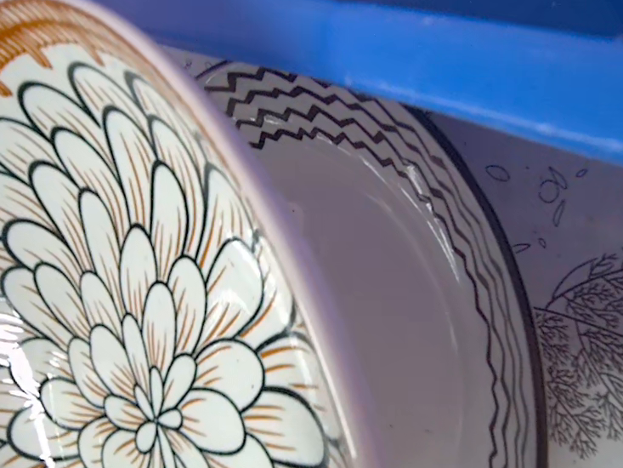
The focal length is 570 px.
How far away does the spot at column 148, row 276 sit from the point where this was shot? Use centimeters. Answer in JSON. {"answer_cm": 15.6}
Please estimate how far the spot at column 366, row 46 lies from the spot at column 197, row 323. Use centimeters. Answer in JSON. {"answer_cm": 8.2}
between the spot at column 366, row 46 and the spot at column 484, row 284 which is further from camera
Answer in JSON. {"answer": "spot at column 484, row 284"}
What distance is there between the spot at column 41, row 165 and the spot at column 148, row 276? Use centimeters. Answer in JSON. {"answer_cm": 5.0}
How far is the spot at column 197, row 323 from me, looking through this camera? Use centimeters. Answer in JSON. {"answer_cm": 14.4}
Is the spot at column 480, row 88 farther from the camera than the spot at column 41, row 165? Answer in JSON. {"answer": false}
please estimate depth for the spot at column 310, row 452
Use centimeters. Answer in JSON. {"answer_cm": 11.6}
